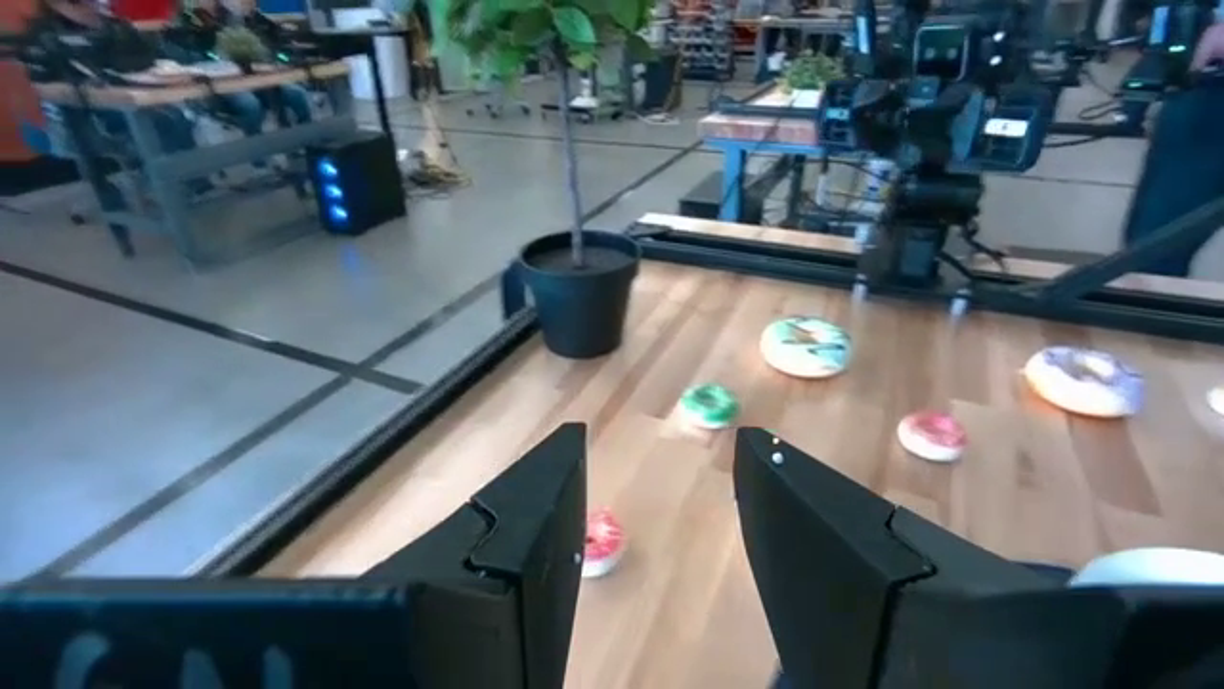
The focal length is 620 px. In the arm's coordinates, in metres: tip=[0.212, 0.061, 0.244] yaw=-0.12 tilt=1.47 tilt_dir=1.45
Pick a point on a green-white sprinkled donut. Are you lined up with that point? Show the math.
Green-white sprinkled donut: pixel (708, 402)
Spot straight below the gripper: below the image
Offset right in the image ≈ 0.067 m
Offset up in the image ≈ 0.376 m
Image right, in the arm's axes = (cos(yaw), sin(yaw)) = (cos(-0.12), sin(-0.12)) = (0.993, -0.120)
Image up, in the arm's axes = (-sin(yaw), cos(yaw)) = (0.120, 0.993)
Move = offset right * image right + offset up * image up = 0.067 * (0.993, -0.120) + 0.376 * (0.120, 0.993) = (0.112, 0.365) m
Goal = tip + move = (0.212, 0.061) + (0.112, 0.365) = (0.324, 0.426) m
Distance to move = sqrt(0.112^2 + 0.365^2) = 0.382 m
Lined up (within 0.02 m)? 0.382 >= 0.02, so no
